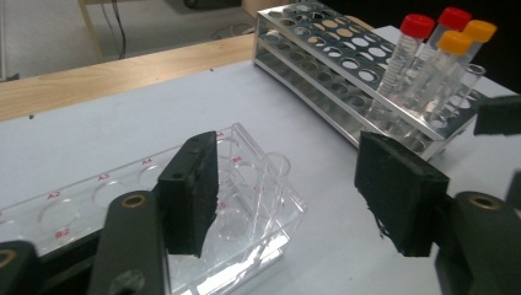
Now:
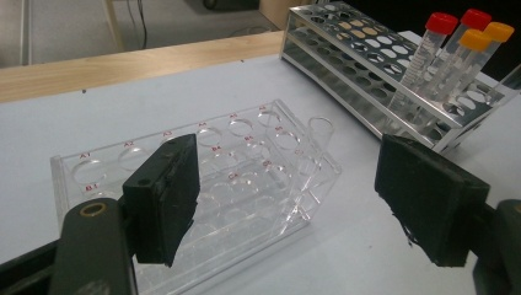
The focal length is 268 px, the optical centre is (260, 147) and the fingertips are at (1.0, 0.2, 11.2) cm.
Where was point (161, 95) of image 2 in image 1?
[120, 115]
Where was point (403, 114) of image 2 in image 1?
[382, 124]
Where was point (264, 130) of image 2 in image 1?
[222, 162]
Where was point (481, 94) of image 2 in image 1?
[464, 98]
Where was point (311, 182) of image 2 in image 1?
[273, 224]
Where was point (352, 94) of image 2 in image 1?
[329, 101]
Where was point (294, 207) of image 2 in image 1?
[261, 245]
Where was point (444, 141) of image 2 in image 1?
[428, 153]
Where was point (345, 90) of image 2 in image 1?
[322, 98]
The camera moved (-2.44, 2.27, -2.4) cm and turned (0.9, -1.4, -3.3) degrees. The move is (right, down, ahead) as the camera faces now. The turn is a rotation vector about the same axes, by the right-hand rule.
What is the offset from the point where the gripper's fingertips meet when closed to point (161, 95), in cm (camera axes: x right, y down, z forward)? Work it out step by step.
In image 1: (120, 115)
Lens distortion: small
Corrected for the turn = (120, 115) rotated by (-0.9, 1.4, 3.3) degrees = (130, 112)
Disparity in x = 130 - 161 = -31 px
Pixels from centre = 130 - 260 = -130 px
Depth = (focal length * move right - pixels from centre * move ahead) / disparity = (268 * (-2.44) - (-130) * (-2.4)) / (-31) = (-653.92 - 312) / (-31) = -965.92 / (-31) = 31.2 cm
Right of the camera = (x - centre x) * depth / focal length = (161 - 260) * 31.2 / 268 = -11.5 cm
Down from the camera = (y - centre y) * depth / focal length = (95 - 147) * 31.2 / 268 = -6.1 cm
From the fingertips = (right, down, depth) - fingertips = (-11.5, -6.1, 31.2) - (1.0, 0.2, 11.2) = (-12.5, -6.3, 20.0) cm
Between the fingers? no
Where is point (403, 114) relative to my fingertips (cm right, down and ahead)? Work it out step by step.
In image 1: (382, 124)
Lens distortion: small
Corrected for the turn = (382, 124) rotated by (-0.9, 1.4, 3.3) degrees = (391, 135)
Disparity in y = 135 - 114 = 21 px
Pixels from centre = 135 - 147 = -12 px
Depth = (focal length * move down - pixels from centre * move ahead) / disparity = (268 * 2.27 - (-12) * (-2.4)) / 21 = (608.36 - 28.8) / 21 = 579.56 / 21 = 27.6 cm
Right of the camera ~ 14.9 cm
Down from the camera ~ -3.4 cm
From the fingertips = (right, down, depth) - fingertips = (14.9, -3.4, 27.6) - (1.0, 0.2, 11.2) = (13.9, -3.6, 16.4) cm
Between the fingers? no
